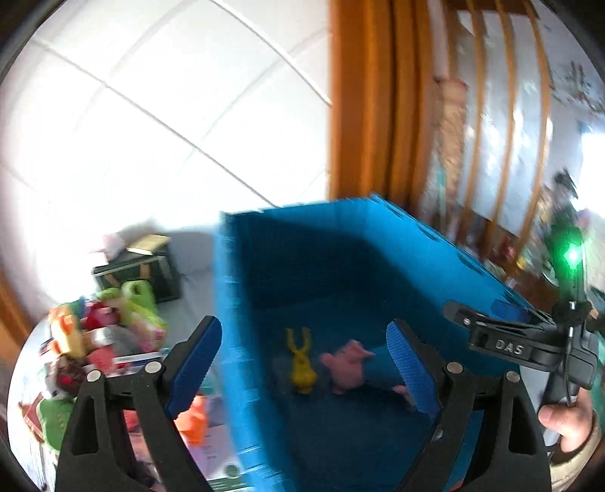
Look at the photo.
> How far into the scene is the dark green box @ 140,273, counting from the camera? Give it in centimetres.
58.1
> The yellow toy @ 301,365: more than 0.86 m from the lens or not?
no
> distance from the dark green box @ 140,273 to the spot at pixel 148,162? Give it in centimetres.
34.2
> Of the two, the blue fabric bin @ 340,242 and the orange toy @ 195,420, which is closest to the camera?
orange toy
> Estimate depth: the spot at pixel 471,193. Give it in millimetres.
1091
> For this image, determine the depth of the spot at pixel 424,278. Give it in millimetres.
439
